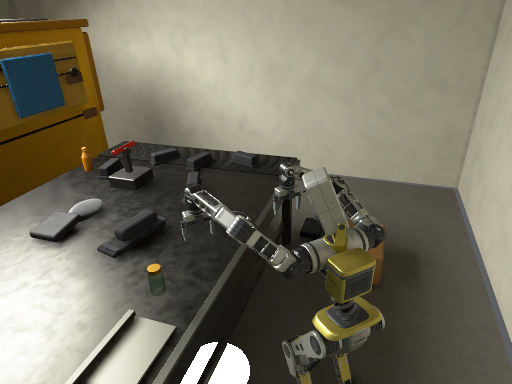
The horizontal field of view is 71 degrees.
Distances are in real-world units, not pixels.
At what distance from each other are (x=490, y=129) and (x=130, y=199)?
3315 mm

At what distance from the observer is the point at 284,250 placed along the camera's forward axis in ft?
4.567

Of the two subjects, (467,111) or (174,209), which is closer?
(174,209)

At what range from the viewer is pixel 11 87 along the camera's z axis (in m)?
3.184

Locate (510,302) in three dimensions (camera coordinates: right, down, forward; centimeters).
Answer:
(176.3, 76.6, 247.9)

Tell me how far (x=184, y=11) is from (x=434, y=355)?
4512 millimetres

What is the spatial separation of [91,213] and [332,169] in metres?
3.302

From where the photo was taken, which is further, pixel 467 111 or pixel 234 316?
pixel 467 111

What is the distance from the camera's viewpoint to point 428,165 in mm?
4393

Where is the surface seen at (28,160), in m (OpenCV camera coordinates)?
(-2.252, -0.312, 3.543)

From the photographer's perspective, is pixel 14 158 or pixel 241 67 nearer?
pixel 14 158

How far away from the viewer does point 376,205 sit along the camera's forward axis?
4066 millimetres

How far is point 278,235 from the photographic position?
315.6 cm

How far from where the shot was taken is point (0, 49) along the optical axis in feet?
10.146

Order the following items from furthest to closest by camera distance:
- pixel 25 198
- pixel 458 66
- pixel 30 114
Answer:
pixel 458 66, pixel 30 114, pixel 25 198

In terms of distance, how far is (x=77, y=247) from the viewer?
6.646 ft

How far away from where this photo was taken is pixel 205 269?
182.2 cm

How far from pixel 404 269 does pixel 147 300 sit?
228.3cm

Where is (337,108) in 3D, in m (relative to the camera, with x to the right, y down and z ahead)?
(1.013, -1.037, 4.447)

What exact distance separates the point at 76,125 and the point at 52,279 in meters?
2.754

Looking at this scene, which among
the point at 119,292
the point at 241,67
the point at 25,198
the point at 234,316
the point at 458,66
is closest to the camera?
the point at 119,292

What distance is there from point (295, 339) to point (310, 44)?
3.482m

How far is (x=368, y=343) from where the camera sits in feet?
7.898
